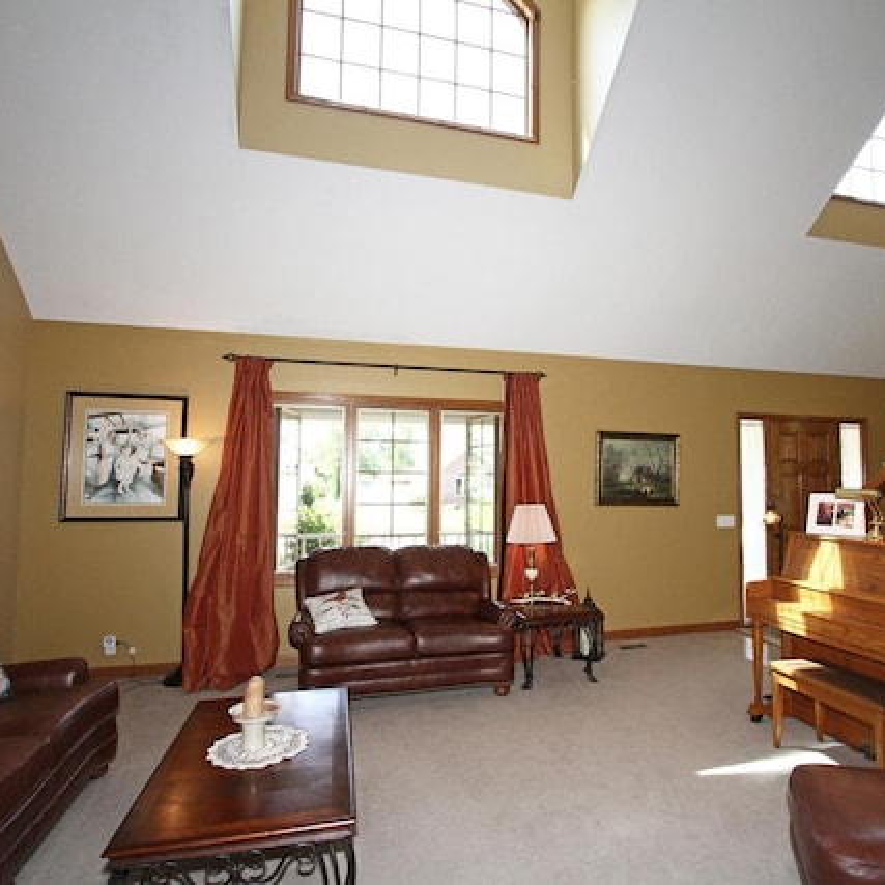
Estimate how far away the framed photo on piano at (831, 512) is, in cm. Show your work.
Edge pixels: (806, 515), (865, 515)
Real size ~ 35.8 cm
Size in pixels = 865 - 806 = 59 px
Focal length ~ 630 px
Distance from the camera = focal length * real size / size in pixels = 630 * 35.8 / 59 = 382.3 cm
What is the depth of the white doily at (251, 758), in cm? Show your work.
Edge pixels: (207, 760), (309, 737)
Real size ~ 37.8 cm
Size in pixels = sqrt((309 - 207)**2 + (760 - 737)**2) = 105 px
Distance from the camera = focal length * real size / size in pixels = 630 * 37.8 / 105 = 226.8 cm
